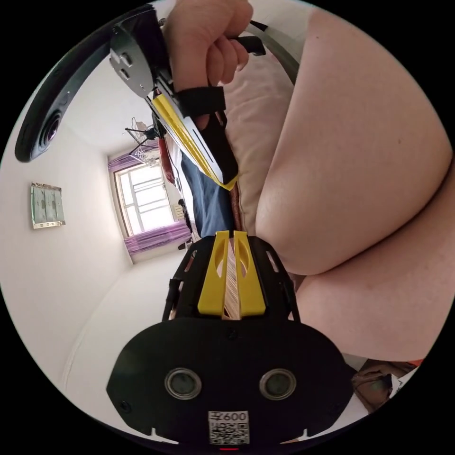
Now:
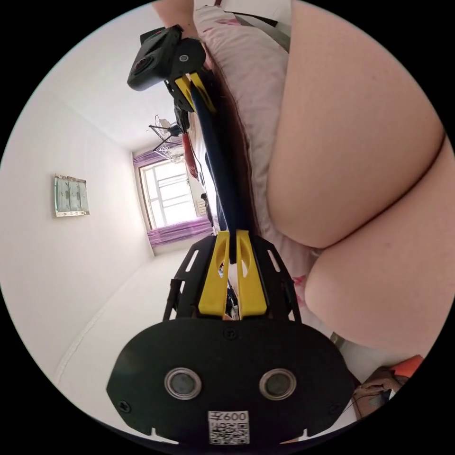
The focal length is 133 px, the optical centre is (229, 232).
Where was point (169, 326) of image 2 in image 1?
on the gripper
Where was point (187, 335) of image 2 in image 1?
on the gripper
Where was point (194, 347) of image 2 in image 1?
on the gripper
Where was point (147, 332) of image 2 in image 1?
on the gripper
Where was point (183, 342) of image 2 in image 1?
on the gripper
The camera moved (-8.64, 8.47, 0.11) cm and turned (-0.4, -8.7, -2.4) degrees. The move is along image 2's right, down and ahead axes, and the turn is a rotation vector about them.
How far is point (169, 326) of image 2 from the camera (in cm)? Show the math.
Match in image 1: it moves with the camera, so can't triangulate
Depth by eye ≈ 4.6 cm
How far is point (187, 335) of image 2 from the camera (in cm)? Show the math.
Match in image 1: it moves with the camera, so can't triangulate
Depth by eye ≈ 4.3 cm
